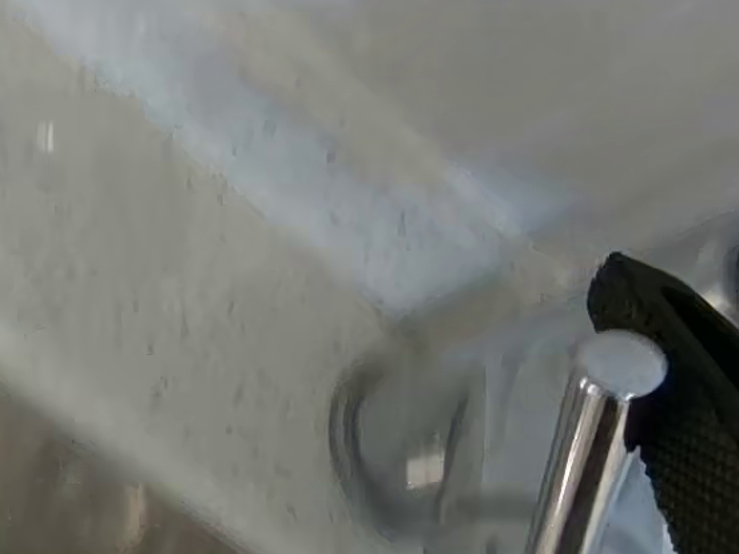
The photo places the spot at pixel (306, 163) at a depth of 25.4 centimeters.
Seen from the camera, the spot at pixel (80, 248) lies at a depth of 22.0 centimeters.
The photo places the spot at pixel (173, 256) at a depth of 23.7 centimeters.
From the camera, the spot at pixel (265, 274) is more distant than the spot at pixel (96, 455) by 3.9 centimeters.
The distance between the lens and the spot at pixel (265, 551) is 23.3 centimeters.
